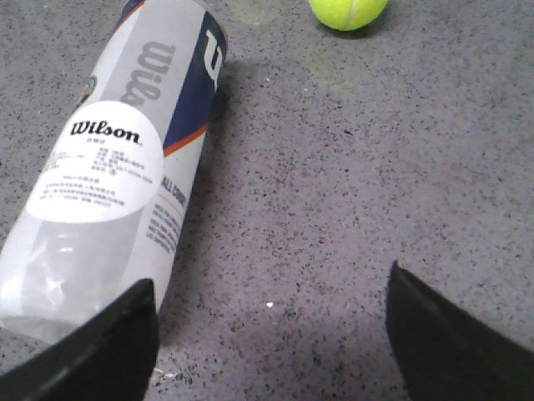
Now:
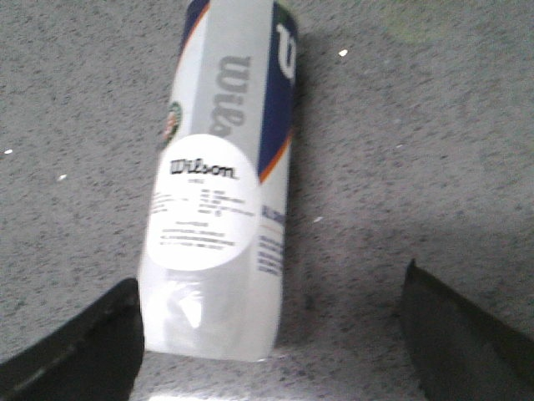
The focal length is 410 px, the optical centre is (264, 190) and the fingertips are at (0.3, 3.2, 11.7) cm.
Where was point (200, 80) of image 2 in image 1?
[122, 57]
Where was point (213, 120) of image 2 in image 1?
[126, 91]
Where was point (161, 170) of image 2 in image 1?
[61, 134]
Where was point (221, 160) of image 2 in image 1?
[127, 125]
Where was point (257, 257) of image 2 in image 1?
[148, 224]
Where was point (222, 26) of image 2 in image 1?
[153, 17]
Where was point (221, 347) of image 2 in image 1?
[87, 314]
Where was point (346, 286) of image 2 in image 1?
[242, 285]
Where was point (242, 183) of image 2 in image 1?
[145, 150]
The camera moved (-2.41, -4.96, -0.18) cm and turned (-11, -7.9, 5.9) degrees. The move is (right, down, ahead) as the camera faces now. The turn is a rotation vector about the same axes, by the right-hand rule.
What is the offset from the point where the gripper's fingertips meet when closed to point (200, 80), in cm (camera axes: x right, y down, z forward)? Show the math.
Same point in image 1: (122, 57)
Lens distortion: small
Without the rotation = (122, 57) rotated by (11, 7.9, -5.9) degrees = (157, -15)
Shift in y = -15 − 80 = -95 px
Pixels from centre = -15 − 190 = -205 px
Depth = (focal length × move down − pixels from centre × move ahead) / shift = (410 × (-4.96) − (-205) × (-0.18)) / (-95) = (-2033.6 − 36.9) / (-95) = -2070.5 / (-95) = 21.8 cm
Right of the camera = (x − centre x) × depth / focal length = (200 − 264) × 21.8 / 410 = -3.4 cm
Down from the camera = (y − centre y) × depth / focal length = (80 − 190) × 21.8 / 410 = -5.8 cm
From the fingertips = (right, down, depth) − fingertips = (-3.4, -5.8, 21.8) − (0.3, 3.2, 11.7) = (-3.7, -9.0, 10.1) cm
If I closed now, would that point be between the fingertips? no
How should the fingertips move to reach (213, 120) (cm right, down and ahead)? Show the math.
Same point in image 1: (126, 91)
Lens distortion: small
Without the rotation = (126, 91) rotated by (11, 7.9, -5.9) degrees = (166, 21)
Shift in y = 21 − 120 = -99 px
Pixels from centre = 21 − 190 = -169 px
Depth = (focal length × move down − pixels from centre × move ahead) / shift = (410 × (-4.96) − (-169) × (-0.18)) / (-99) = (-2033.6 − 30.42) / (-99) = -2064.02 / (-99) = 20.8 cm
Right of the camera = (x − centre x) × depth / focal length = (213 − 264) × 20.8 / 410 = -2.6 cm
Down from the camera = (y − centre y) × depth / focal length = (120 − 190) × 20.8 / 410 = -3.6 cm
From the fingertips = (right, down, depth) − fingertips = (-2.6, -3.6, 20.8) − (0.3, 3.2, 11.7) = (-2.9, -6.8, 9.1) cm
If I closed now, would that point be between the fingertips? no
